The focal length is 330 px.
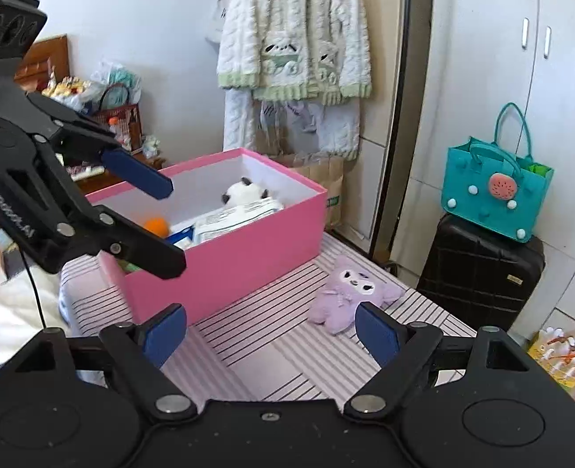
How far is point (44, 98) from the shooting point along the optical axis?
163mm

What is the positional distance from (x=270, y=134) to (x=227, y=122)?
0.593 m

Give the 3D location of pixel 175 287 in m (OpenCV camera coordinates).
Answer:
(-0.116, 0.056, 0.327)

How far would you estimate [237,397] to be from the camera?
30.1cm

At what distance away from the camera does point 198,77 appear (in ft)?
4.750

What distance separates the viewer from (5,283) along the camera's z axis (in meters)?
0.656

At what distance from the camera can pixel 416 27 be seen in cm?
102.1

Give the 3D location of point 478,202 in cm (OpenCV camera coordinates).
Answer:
(52.7, -8.6, 80.1)

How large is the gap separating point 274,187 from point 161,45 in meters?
1.214

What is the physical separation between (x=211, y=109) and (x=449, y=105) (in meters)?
1.142

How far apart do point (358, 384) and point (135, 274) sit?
0.826 feet

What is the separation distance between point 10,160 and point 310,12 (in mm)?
1115

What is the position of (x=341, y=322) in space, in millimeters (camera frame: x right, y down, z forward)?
(61, 100, 363)

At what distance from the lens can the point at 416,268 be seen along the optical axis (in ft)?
4.089

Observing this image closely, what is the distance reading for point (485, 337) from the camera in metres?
0.079

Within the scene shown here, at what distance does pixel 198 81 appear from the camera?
4.776 feet

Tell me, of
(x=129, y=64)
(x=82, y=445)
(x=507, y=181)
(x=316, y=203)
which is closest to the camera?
(x=82, y=445)

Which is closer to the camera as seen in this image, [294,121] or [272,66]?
[272,66]

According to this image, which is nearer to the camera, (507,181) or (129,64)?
(507,181)

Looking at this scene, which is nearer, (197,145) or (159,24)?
(159,24)

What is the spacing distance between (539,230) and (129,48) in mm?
1736

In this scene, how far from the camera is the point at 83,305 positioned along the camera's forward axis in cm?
37.8

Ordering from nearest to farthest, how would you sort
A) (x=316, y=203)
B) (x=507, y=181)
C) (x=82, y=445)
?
1. (x=82, y=445)
2. (x=316, y=203)
3. (x=507, y=181)
